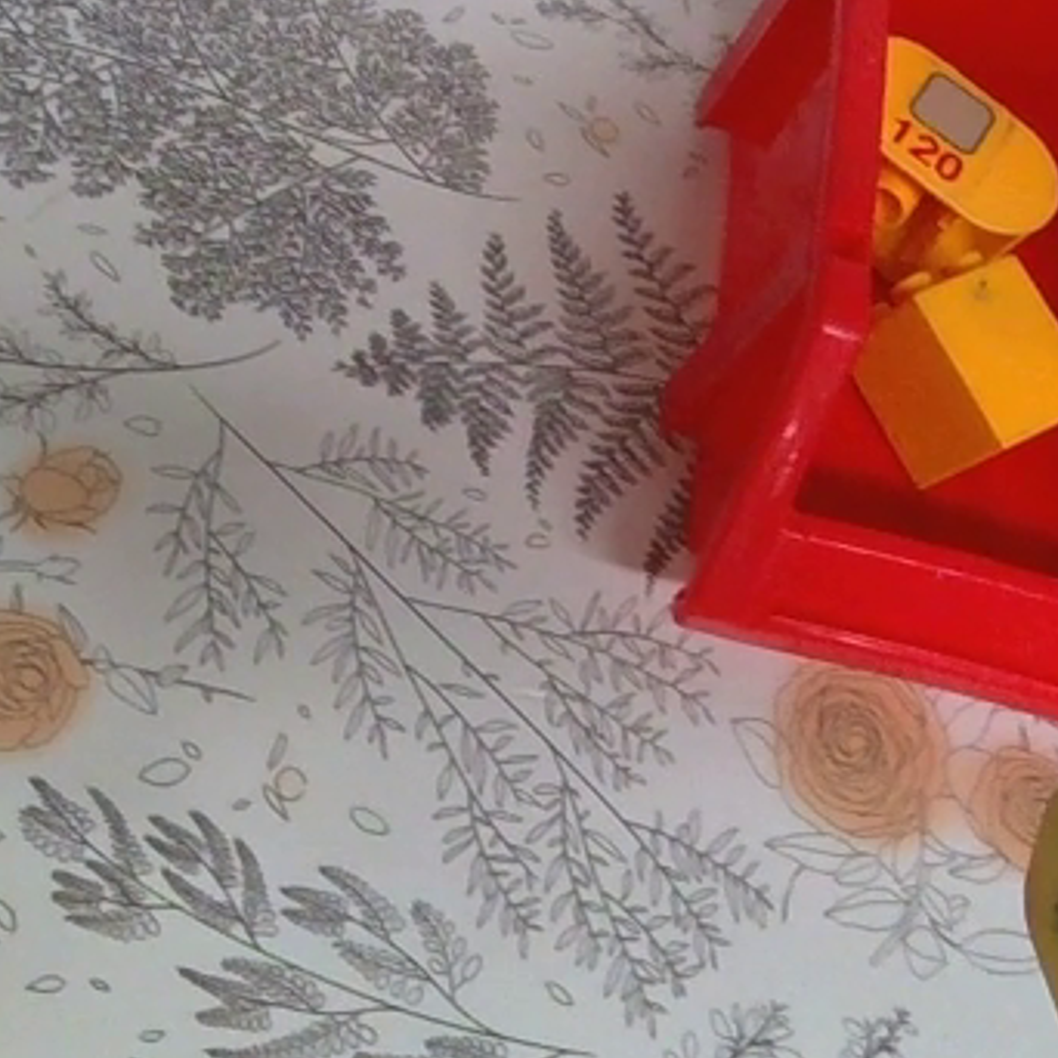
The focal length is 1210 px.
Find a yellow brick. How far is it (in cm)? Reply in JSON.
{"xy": [966, 369], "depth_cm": 25.9}
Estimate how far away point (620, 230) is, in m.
0.299
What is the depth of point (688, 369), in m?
0.266
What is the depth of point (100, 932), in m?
0.213
